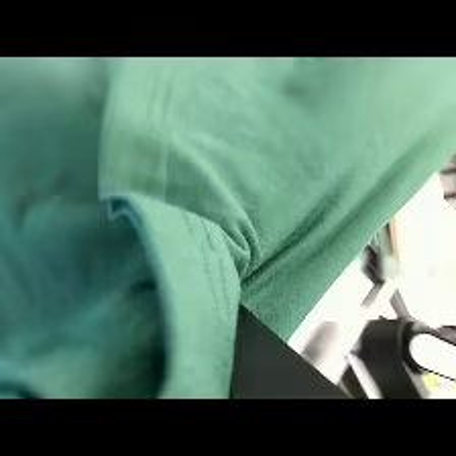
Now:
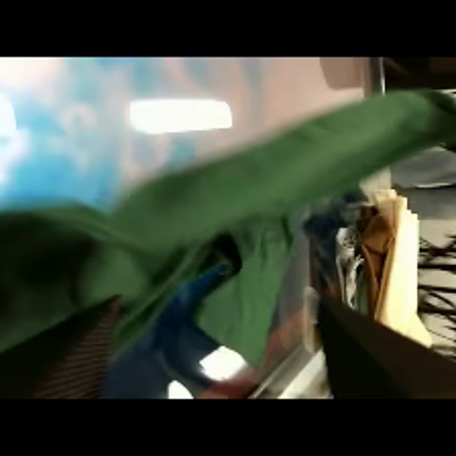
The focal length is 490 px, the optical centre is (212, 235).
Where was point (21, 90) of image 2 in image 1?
out of view
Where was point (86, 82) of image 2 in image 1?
out of view
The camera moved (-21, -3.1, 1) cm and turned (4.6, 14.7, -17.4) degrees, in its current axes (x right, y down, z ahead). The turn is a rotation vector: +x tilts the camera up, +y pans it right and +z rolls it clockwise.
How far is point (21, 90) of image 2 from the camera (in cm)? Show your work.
Match in image 1: out of view, so can't triangulate
Depth by eye ≈ 34.3 cm
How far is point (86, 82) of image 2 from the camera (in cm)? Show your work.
Match in image 1: out of view, so can't triangulate
Depth by eye ≈ 39.2 cm
